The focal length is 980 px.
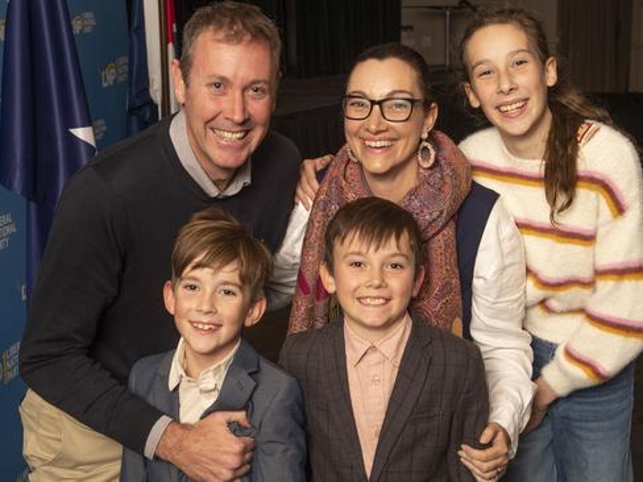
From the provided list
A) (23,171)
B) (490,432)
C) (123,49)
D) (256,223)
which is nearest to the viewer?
(490,432)

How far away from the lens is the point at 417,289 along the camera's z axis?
7.14 feet

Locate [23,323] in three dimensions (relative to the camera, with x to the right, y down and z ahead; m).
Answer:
(-1.26, 0.35, 4.11)

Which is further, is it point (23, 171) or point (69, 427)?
point (23, 171)

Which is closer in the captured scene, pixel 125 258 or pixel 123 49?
pixel 125 258

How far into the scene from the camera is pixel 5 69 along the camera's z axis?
338 centimetres

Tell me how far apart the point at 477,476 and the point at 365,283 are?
466mm

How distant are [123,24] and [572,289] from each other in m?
3.48

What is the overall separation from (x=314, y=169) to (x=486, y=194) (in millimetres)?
484

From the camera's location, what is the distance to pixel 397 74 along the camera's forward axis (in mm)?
2203

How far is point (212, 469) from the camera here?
6.49 ft

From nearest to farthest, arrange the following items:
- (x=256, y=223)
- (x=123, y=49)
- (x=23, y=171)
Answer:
(x=256, y=223) → (x=23, y=171) → (x=123, y=49)

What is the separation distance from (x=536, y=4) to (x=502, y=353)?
47.1ft

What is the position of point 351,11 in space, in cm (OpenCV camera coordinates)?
(47, -368, 1559)

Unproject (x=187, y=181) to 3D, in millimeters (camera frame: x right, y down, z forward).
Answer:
(-313, -140, 2286)

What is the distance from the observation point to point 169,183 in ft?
7.43

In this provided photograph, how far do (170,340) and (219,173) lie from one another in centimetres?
42

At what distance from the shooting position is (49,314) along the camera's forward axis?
2.18 meters

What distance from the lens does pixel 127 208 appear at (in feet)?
7.19

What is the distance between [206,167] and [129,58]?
2375 millimetres

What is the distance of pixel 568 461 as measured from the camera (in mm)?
2422

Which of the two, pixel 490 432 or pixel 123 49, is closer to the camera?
pixel 490 432

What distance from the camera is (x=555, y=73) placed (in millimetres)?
2366
